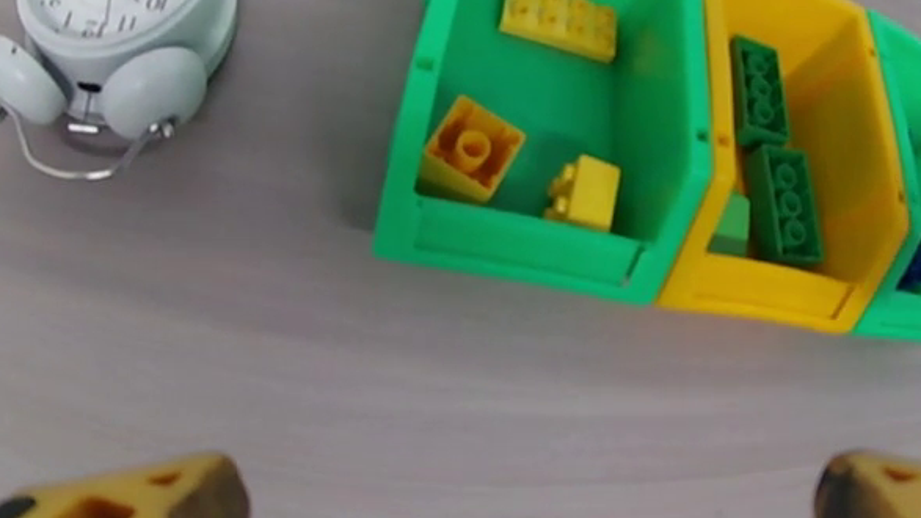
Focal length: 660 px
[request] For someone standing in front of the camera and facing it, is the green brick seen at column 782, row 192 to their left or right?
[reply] Left
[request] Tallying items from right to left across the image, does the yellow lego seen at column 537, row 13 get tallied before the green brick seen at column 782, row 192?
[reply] No
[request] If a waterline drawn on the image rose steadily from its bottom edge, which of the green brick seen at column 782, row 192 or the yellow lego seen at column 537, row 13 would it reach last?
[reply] The yellow lego
